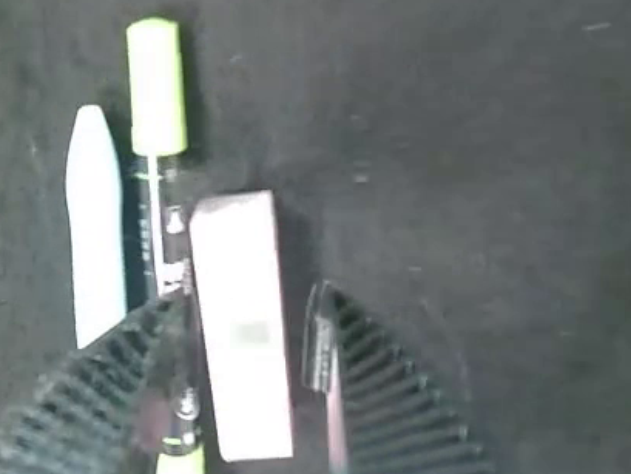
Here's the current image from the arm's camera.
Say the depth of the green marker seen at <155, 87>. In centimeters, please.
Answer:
14.1 cm
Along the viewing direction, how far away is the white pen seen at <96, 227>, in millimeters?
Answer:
150 mm
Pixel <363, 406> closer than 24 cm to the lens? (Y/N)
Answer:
Y
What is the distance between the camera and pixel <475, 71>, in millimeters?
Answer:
149 mm
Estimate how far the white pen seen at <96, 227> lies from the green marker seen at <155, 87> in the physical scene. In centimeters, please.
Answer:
3.4 cm
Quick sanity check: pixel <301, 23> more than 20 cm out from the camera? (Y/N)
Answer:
N
